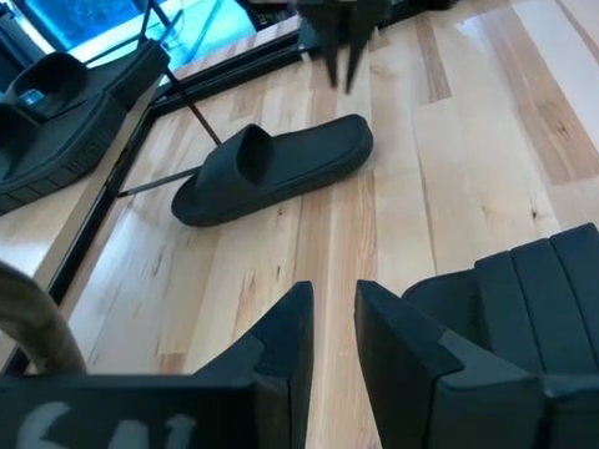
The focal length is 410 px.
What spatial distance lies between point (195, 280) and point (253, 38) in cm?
55.8

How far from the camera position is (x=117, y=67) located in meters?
0.368

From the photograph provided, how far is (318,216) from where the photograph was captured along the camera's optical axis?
0.400m

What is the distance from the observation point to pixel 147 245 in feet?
1.632

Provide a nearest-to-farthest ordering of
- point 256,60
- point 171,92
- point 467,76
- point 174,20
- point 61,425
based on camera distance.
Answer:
point 61,425
point 467,76
point 256,60
point 171,92
point 174,20

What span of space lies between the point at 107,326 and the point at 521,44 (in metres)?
0.541

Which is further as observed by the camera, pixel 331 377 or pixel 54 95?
pixel 54 95

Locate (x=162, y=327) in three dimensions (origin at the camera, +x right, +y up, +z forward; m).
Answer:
(-0.134, -0.101, 0.393)

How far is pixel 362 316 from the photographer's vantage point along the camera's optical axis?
0.094 m

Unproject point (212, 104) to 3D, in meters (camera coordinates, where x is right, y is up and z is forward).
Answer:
(-0.148, 0.205, 0.690)

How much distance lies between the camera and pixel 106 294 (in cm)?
46.9

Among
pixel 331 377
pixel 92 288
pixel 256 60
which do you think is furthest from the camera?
pixel 256 60

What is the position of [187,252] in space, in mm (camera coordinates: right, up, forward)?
(-125, -32, 454)

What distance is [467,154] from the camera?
0.369 metres

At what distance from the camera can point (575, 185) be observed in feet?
0.989

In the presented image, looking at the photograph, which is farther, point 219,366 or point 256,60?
point 256,60

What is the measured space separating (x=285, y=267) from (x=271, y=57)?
42.2cm

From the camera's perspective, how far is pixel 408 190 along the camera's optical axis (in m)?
0.371

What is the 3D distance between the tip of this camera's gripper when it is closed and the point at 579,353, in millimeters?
144

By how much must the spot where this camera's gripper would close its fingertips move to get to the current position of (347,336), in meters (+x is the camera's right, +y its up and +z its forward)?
(0.026, -0.064, 0.194)

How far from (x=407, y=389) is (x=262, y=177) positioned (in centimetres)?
38.5

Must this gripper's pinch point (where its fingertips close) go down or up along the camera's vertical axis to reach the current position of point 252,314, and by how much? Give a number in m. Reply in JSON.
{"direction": "down", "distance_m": 0.059}

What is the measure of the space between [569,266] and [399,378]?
17.8cm

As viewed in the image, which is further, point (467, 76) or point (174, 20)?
point (174, 20)

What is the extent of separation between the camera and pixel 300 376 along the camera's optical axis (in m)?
0.065

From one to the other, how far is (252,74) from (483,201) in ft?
1.561

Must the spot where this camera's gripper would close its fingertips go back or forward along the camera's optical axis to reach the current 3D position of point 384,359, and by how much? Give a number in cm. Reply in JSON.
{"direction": "back", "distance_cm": 3.0}
